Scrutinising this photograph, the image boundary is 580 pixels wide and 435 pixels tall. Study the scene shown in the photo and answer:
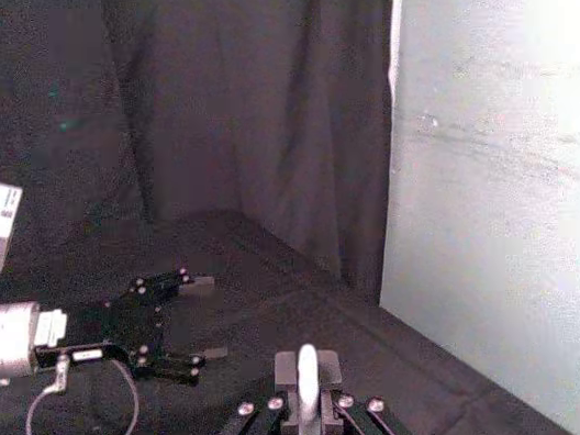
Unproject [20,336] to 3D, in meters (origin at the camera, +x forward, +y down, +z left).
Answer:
(0.326, 0.091, 0.207)

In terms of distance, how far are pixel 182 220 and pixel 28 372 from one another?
20.53 inches

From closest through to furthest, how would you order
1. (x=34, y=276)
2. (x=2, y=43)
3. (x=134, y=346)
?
(x=134, y=346) → (x=2, y=43) → (x=34, y=276)

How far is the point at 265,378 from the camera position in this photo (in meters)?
0.472

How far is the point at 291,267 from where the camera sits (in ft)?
2.228

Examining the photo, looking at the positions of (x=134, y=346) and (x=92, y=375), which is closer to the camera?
(x=134, y=346)

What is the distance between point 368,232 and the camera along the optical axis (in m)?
0.937

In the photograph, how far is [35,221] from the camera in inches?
28.56

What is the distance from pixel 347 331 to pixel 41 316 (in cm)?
33.8

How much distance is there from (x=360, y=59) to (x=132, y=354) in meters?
0.667

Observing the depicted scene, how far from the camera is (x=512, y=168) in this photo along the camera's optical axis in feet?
2.297

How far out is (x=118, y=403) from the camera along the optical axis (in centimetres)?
43.8

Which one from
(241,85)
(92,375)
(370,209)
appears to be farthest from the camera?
(370,209)

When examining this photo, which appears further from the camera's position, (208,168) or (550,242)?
(208,168)

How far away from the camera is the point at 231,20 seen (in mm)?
750

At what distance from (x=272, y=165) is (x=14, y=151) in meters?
0.457

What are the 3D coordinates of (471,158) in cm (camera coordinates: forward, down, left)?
(75.3, -10.2, -31.4)

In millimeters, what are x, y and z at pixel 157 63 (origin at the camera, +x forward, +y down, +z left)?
(732, -268, 230)

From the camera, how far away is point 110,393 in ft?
1.472

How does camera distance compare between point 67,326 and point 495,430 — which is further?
point 495,430

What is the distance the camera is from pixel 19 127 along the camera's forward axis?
66.1 cm

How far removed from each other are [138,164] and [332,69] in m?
0.404

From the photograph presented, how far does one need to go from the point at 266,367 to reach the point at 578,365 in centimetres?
52.7
